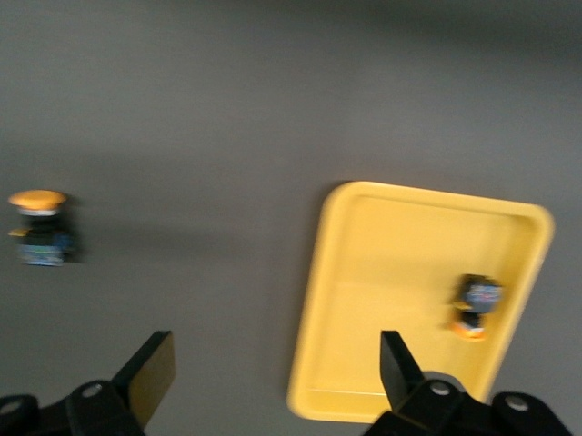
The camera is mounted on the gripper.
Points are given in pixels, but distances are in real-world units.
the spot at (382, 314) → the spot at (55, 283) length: 41 cm
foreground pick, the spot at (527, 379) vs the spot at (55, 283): the spot at (55, 283)
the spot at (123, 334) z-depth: 45 cm
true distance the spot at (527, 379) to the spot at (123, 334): 57 cm
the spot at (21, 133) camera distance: 36 cm
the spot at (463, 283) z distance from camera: 44 cm
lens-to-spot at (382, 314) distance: 46 cm
